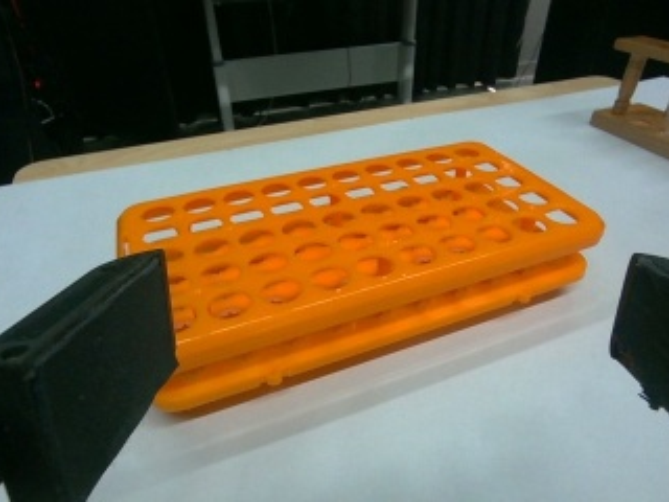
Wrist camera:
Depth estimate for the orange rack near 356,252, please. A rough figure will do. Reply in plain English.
9 inches or so.
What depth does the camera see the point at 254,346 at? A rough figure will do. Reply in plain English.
7 inches from the camera.
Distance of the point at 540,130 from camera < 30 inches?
Yes
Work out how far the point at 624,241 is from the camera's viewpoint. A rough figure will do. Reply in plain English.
It's 12 inches away.
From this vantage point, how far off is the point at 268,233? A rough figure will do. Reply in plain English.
Depth: 9 inches.
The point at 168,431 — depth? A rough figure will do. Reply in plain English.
8 inches from the camera.
